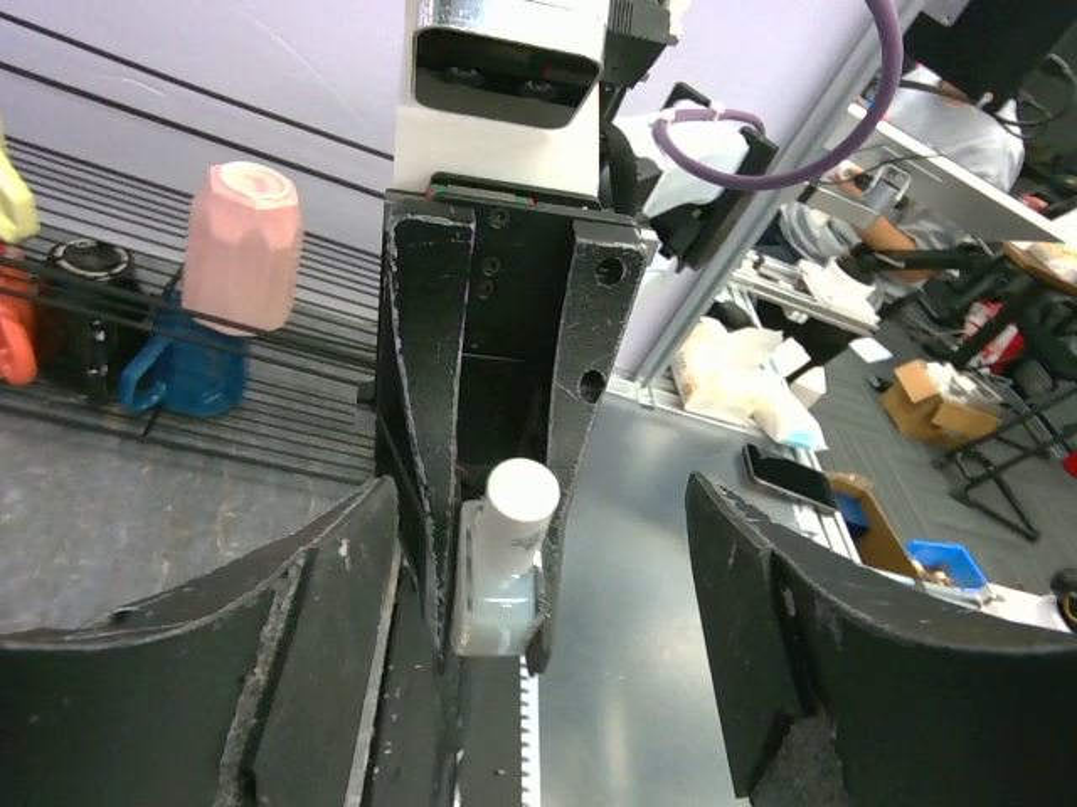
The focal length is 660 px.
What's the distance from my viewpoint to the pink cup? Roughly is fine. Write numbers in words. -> four hundred fifty-nine millimetres
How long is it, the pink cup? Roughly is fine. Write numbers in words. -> one hundred seventeen millimetres
